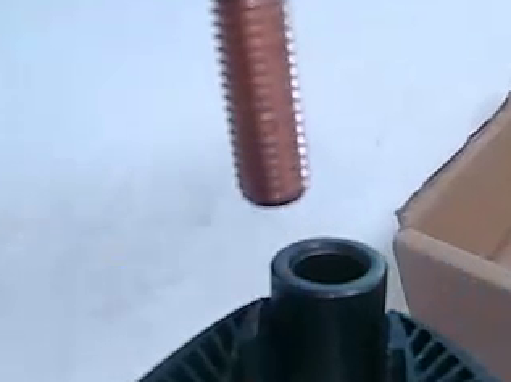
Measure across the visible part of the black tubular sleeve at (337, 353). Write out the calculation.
Actual size: about 1.9 cm
Edge pixels: (274, 353), (387, 353)
Size in pixels = 387 - 274 = 113 px
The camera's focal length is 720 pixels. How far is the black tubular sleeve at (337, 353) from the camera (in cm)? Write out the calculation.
Distance from the camera = focal length * actual size / size in pixels = 720 * 1.9 / 113 = 12.1 cm
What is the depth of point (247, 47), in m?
0.08
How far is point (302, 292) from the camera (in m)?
0.11
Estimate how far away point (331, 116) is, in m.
0.28
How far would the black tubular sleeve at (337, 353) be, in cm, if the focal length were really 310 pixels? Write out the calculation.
Distance from the camera = focal length * actual size / size in pixels = 310 * 1.9 / 113 = 5.2 cm
